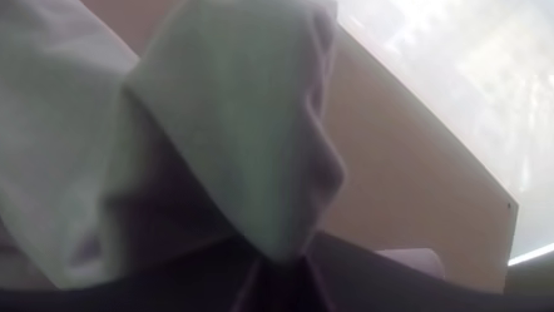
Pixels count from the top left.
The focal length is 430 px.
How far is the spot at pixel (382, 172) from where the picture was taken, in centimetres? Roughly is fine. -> 42 centimetres
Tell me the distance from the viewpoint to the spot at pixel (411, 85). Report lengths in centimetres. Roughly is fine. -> 73 centimetres
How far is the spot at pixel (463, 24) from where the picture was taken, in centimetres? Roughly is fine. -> 61 centimetres
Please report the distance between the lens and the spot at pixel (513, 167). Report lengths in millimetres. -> 711 millimetres
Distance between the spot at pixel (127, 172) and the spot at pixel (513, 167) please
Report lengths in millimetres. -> 776 millimetres
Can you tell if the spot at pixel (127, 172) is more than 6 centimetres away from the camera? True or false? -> true
